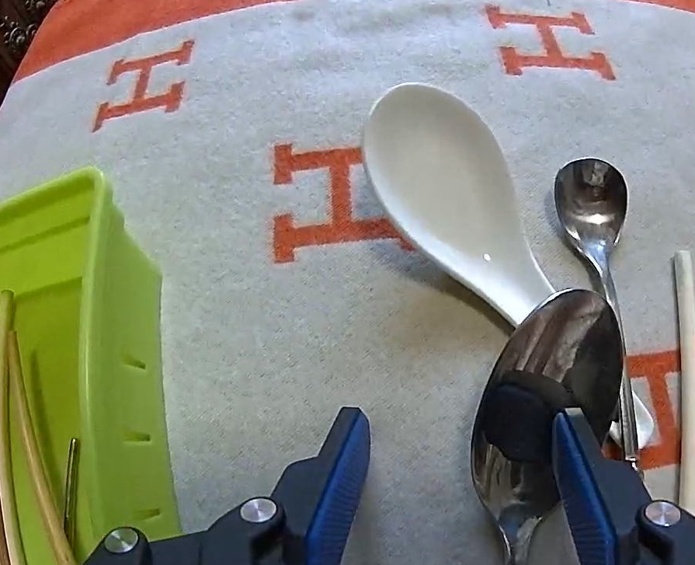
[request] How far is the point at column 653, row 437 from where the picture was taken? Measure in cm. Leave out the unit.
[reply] 11.4
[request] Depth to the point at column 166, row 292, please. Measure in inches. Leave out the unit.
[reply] 6.0
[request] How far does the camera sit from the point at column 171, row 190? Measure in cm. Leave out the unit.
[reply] 16.5
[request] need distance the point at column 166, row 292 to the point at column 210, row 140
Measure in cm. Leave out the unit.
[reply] 5.9
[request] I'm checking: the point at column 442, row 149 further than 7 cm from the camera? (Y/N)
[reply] Y
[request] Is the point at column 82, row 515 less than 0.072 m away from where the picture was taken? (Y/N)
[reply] N
